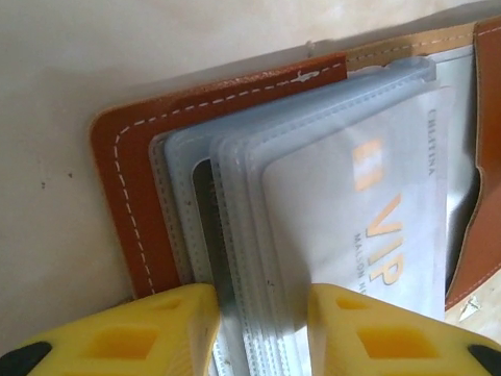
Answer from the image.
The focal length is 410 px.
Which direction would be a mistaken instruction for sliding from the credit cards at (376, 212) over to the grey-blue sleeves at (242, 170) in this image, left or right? right
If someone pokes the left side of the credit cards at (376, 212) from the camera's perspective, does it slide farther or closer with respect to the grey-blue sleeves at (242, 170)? farther
